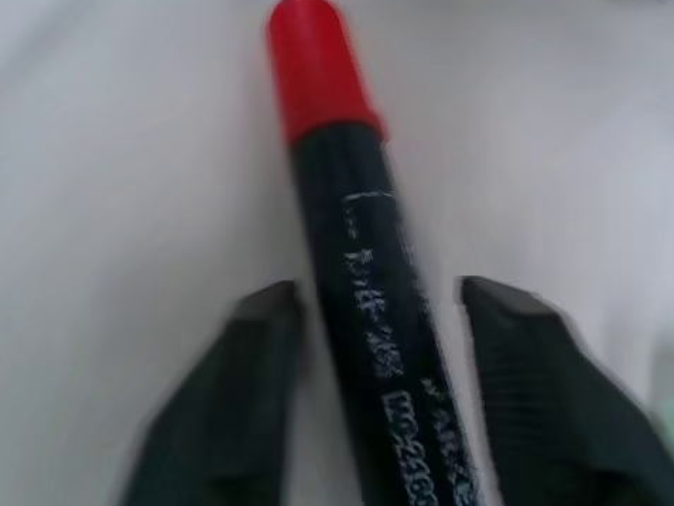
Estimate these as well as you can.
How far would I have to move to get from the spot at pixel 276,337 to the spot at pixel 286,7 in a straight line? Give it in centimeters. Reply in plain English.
The distance from the spot at pixel 276,337 to the spot at pixel 286,7 is 7.0 centimetres.
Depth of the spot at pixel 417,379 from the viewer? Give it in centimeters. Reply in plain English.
The depth at the spot at pixel 417,379 is 8.5 centimetres.
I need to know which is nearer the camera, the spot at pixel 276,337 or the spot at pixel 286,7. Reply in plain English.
Comparing the spot at pixel 276,337 and the spot at pixel 286,7, the smaller distance from the camera belongs to the spot at pixel 276,337.
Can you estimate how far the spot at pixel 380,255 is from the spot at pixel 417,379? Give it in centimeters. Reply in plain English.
Between the spot at pixel 417,379 and the spot at pixel 380,255, the distance is 2.1 centimetres.
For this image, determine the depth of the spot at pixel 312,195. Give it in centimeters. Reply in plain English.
The range from the camera to the spot at pixel 312,195 is 9.9 centimetres.
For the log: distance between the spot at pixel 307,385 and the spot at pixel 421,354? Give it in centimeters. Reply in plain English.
Taking depth into account, the spot at pixel 307,385 and the spot at pixel 421,354 are 2.6 centimetres apart.
